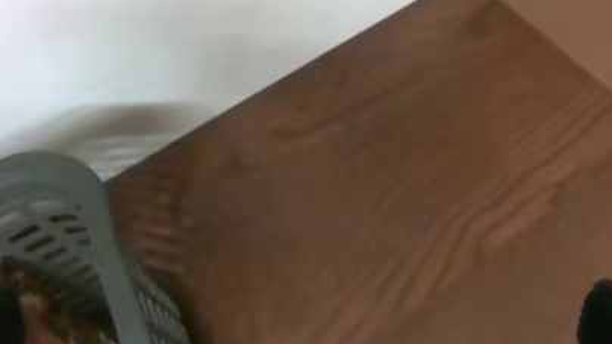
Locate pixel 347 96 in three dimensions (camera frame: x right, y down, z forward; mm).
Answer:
(58, -105, 675)

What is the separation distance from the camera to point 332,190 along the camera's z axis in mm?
619

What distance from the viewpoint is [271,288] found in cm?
57.7

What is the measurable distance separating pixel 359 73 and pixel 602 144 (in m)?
0.320

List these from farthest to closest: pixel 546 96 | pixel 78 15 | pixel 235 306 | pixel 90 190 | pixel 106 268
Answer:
pixel 546 96 → pixel 235 306 → pixel 78 15 → pixel 90 190 → pixel 106 268

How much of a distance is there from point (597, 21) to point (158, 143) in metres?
0.583

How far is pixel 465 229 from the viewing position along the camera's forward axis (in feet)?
1.880

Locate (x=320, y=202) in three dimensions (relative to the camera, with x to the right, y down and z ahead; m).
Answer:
(0.018, 0.037, 0.614)

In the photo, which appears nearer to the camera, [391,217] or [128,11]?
[128,11]

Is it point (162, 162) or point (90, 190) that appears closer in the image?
point (90, 190)

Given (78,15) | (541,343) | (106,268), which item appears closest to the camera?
(106,268)

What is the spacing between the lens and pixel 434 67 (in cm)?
67.5

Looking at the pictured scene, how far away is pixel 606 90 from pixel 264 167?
0.456 meters

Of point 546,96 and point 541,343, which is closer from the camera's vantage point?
point 541,343

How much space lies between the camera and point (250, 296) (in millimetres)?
576

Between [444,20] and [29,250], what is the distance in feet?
1.965

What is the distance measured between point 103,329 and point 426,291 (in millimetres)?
346

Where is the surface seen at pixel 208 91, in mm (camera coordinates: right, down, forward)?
(-129, -106, 645)

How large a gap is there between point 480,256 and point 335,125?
246 mm

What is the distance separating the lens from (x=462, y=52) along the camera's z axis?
68.0 cm

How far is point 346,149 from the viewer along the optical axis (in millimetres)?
640

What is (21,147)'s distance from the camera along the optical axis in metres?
0.557

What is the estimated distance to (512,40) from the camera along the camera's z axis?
2.221 feet
